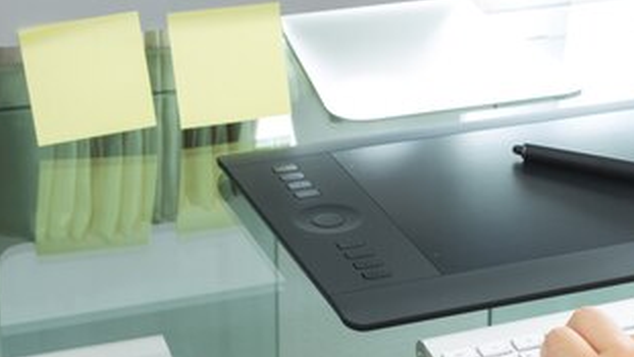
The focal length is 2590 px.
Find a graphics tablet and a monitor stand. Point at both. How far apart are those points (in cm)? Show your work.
Graphics tablet: at (545, 213), depth: about 141.5 cm
Monitor stand: at (418, 60), depth: about 160.0 cm
Gap in the image plane: about 12.4 cm
Depth gap = 160.0 - 141.5 = 18.5 cm
Total distance = sqrt(gap in the image plane^2 + depth gap^2) = sqrt(12.4^2 + 18.5^2) = 22.3 cm
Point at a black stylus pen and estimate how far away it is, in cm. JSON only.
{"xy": [626, 170], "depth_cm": 145.1}
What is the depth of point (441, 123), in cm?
154.3
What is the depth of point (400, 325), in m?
1.31
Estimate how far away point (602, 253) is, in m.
1.37
